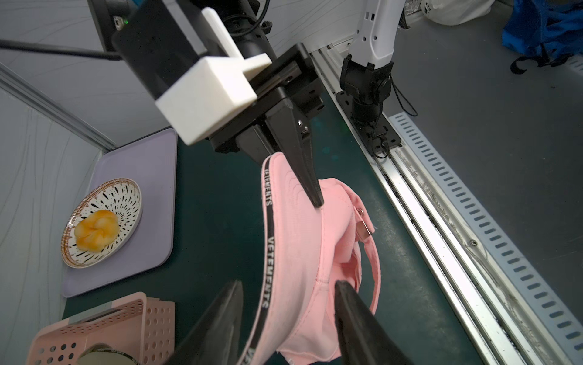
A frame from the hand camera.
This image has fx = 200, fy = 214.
Question: The strap buckle near (363, 226) is on the left or the right of the end effector?
Answer: right

Question: if the hand moves 30 cm straight ahead, does it still fall short of the strap buckle near (363, 226)
Yes or no?
Answer: no

